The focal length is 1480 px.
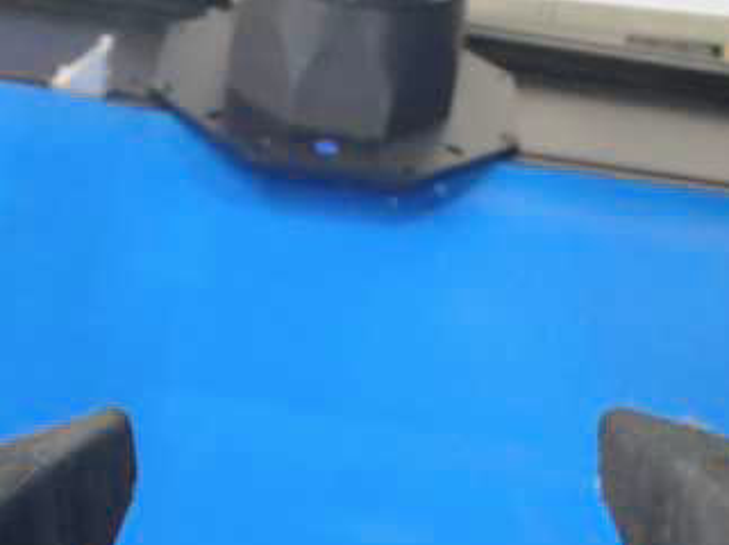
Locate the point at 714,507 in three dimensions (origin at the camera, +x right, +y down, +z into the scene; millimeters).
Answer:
(30, 20, 127)

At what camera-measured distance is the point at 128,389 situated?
0.601 meters

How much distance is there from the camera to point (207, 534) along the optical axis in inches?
21.17

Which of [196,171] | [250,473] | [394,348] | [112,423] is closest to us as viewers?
[112,423]

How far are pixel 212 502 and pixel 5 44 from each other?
392mm

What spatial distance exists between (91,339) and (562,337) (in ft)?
0.712

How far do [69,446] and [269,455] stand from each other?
0.449 metres

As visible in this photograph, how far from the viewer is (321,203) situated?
75.5 cm

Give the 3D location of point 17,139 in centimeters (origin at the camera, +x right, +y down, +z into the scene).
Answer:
(-17.5, -6.7, 75.3)

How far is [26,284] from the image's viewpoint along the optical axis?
65.0 cm

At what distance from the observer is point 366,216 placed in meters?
0.752

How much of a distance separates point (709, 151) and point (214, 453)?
43.0 centimetres

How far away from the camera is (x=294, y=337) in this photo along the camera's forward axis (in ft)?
2.142

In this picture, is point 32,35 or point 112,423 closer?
point 112,423

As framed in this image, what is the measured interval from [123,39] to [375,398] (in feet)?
1.124

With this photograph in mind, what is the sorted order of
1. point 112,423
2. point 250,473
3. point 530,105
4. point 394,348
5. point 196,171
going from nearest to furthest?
1. point 112,423
2. point 250,473
3. point 394,348
4. point 196,171
5. point 530,105

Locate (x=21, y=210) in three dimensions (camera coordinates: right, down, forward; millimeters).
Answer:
(-161, -29, 700)

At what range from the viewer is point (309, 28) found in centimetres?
76.2

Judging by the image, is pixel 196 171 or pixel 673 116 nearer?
pixel 196 171

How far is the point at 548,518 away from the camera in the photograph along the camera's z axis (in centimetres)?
57.9

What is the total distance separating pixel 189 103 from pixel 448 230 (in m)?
0.155

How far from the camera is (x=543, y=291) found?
2.359 ft
